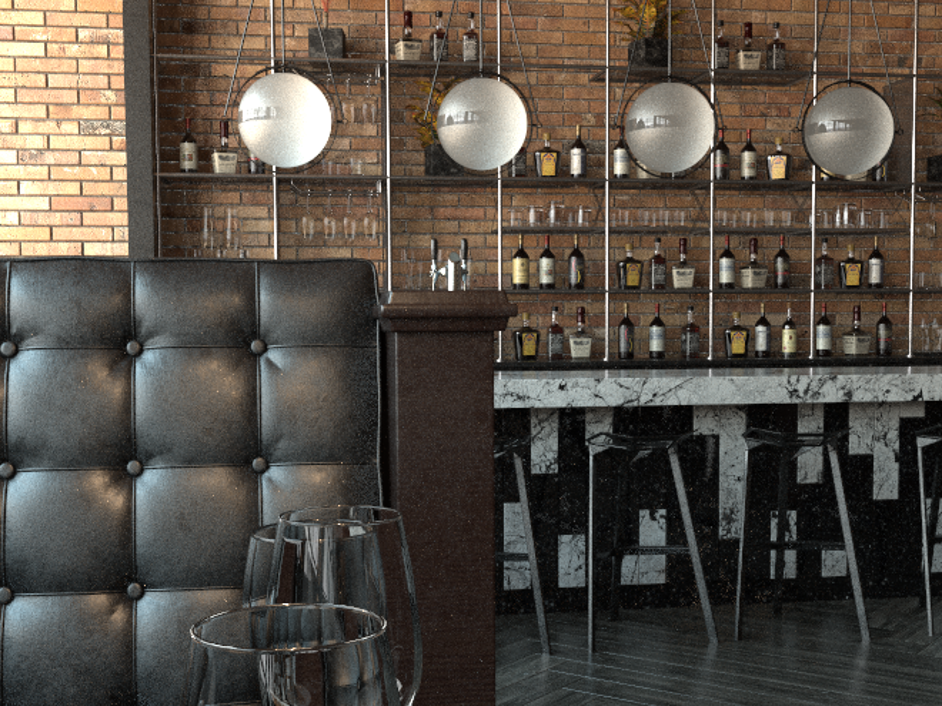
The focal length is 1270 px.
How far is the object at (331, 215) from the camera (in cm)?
636.7
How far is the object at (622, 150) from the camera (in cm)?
668.9
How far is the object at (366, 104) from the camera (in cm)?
652.2
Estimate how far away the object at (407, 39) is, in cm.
646.2
